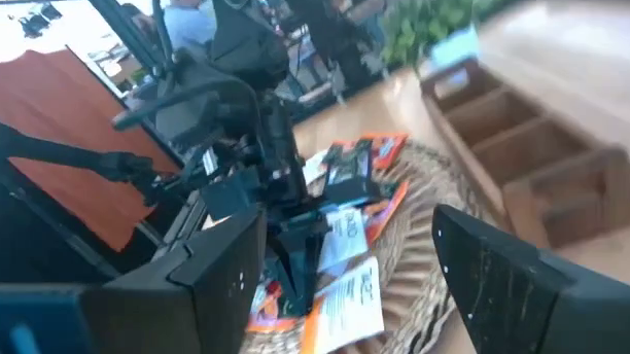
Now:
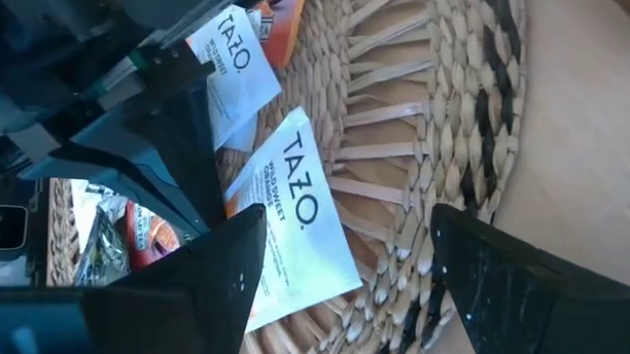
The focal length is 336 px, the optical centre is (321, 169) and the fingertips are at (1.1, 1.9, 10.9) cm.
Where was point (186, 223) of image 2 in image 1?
[295, 298]
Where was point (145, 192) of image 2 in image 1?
[284, 273]
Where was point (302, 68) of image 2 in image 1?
[378, 247]
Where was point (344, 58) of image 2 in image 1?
[400, 248]
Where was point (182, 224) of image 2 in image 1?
[292, 299]
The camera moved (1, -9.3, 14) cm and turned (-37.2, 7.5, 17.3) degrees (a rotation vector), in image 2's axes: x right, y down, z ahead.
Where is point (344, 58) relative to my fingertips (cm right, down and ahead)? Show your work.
Match in image 1: (400, 248)
Lens distortion: small
With the camera's turn undone = (400, 248) rotated by (37.2, -7.5, -17.3) degrees = (344, 1)
Shift in y = 1 − 58 = -57 px
Pixels from centre = 1 − 169 = -168 px
Depth = (focal length × move down − pixels from centre × move ahead) / shift = (336 × (-9.3) − (-168) × 14) / (-57) = (-3124.8 − (-2352)) / (-57) = -772.8 / (-57) = 13.6 cm
Right of the camera = (x − centre x) × depth / focal length = (344 − 321) × 13.6 / 336 = 0.9 cm
Down from the camera = (y − centre y) × depth / focal length = (58 − 169) × 13.6 / 336 = -4.5 cm
From the fingertips = (right, down, depth) − fingertips = (0.9, -4.5, 13.6) − (1.1, 1.9, 10.9) = (-0.2, -6.4, 2.7) cm
Is that point where the fingertips would close? no
